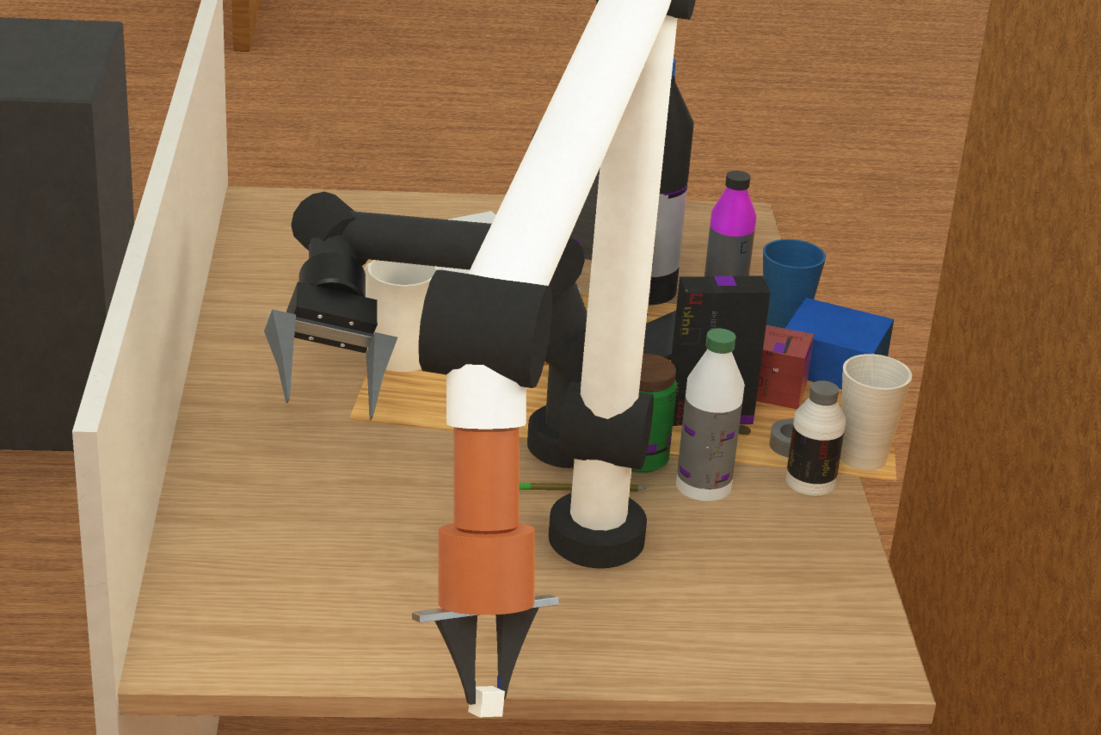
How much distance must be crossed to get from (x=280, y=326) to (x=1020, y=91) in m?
1.044

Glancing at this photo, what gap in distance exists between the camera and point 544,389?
2261 millimetres

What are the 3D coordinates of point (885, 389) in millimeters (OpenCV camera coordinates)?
(359, 24, 2086)

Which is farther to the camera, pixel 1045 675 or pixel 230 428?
pixel 1045 675

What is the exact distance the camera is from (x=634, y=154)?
1775 mm

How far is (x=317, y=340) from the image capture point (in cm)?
203.4

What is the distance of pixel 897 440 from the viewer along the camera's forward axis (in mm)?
3491

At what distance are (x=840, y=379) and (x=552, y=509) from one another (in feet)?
1.538

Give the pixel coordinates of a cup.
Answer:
[871, 408]

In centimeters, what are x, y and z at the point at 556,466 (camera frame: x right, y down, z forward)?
(0.6, 10.7, 212.0)

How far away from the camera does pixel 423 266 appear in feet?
7.496

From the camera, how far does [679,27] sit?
521.8 cm

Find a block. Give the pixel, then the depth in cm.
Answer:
(488, 702), 143.3 cm

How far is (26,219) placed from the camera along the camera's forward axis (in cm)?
307.8

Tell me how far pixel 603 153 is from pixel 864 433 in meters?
0.691

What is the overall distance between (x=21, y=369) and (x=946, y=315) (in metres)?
1.508

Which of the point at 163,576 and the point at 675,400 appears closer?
the point at 163,576

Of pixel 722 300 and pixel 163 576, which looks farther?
pixel 722 300

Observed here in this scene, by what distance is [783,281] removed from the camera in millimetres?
2370
